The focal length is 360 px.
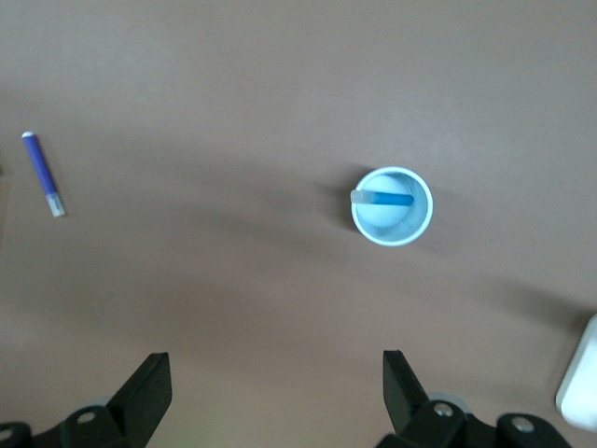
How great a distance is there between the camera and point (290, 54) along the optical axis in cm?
47.9

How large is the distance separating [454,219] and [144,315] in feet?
1.64

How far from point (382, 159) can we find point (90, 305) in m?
0.52

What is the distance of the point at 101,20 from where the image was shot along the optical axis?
502mm

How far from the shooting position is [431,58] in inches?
18.01

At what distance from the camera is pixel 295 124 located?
0.50 meters

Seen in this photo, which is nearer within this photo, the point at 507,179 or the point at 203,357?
the point at 507,179

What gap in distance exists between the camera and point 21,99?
21.26 inches

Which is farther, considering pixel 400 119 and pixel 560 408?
pixel 560 408

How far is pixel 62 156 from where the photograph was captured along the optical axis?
54.9 cm

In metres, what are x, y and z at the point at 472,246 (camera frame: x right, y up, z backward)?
(0.237, -0.030, -0.497)

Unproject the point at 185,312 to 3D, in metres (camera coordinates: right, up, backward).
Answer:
(-0.184, -0.138, -0.574)

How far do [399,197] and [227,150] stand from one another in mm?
248

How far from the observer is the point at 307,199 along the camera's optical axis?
51.4cm

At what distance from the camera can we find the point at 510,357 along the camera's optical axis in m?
0.52

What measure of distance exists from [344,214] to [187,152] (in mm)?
245
